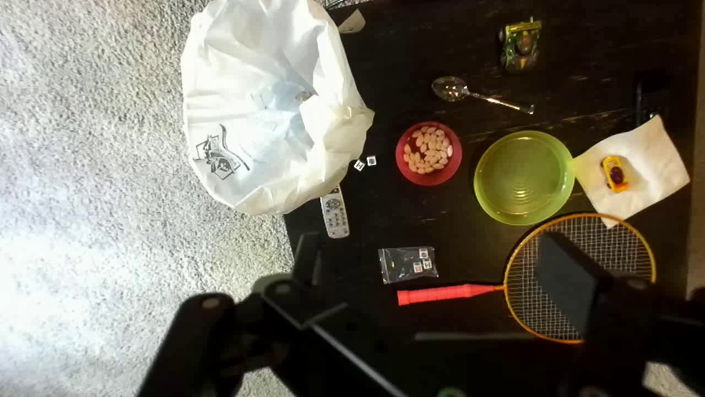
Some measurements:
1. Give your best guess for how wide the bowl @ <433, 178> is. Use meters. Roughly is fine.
~0.13m.
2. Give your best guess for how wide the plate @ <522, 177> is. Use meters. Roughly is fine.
~0.19m.
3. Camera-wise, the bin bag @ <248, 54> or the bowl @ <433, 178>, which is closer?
The bin bag.
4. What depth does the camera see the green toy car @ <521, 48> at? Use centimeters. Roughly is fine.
~71cm.
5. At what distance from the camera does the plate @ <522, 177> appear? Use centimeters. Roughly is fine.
~79cm.
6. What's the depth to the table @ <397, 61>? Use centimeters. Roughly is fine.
~75cm.
